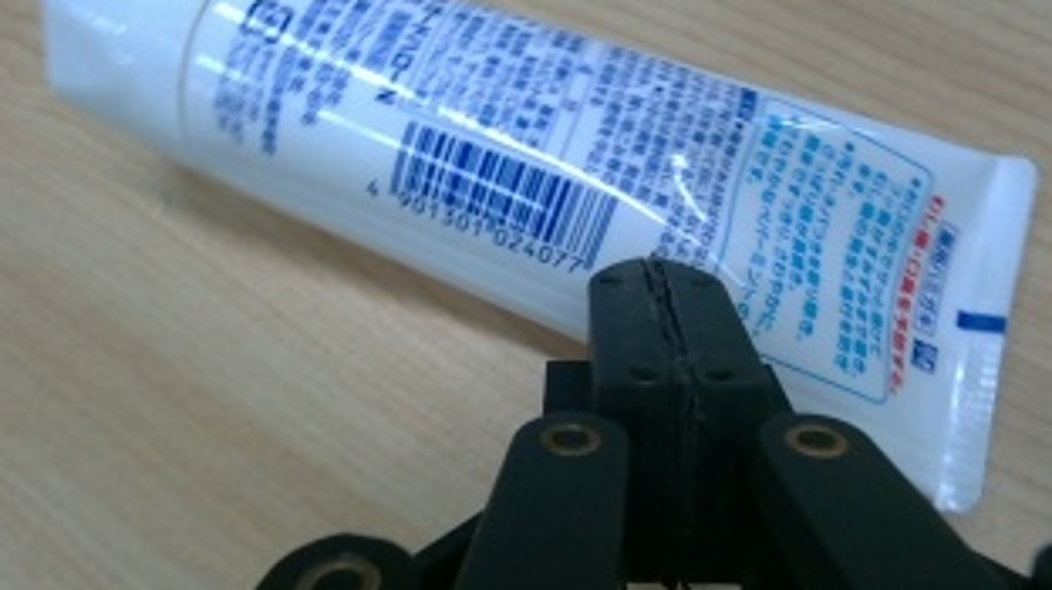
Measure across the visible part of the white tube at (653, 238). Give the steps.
Actual span ≈ 16.3 cm
Opposite edges: (49, 64), (1002, 339)
Apparent span = sqrt((1002 - 49)^2 + (339 - 64)^2) = 992 px
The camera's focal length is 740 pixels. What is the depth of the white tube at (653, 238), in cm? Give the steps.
Depth = focal length * actual span / apparent span = 740 * 16.3 / 992 = 12.2 cm
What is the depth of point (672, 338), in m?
0.084
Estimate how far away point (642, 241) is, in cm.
10.3
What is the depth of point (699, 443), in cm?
7.5
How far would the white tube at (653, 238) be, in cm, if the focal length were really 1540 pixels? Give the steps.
Depth = focal length * actual span / apparent span = 1540 * 16.3 / 992 = 25.3 cm
